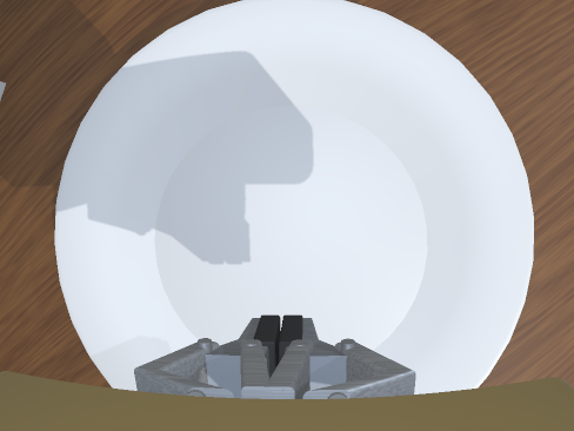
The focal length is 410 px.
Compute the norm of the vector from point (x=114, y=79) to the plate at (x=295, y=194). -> 112 mm
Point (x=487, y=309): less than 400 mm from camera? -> Yes
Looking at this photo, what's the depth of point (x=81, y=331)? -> 201 mm
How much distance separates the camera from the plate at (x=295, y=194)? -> 207 mm
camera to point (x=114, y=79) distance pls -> 189 mm
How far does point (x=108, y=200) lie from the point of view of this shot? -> 205 mm
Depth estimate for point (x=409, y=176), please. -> 202 mm
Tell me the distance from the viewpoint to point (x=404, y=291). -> 207 mm
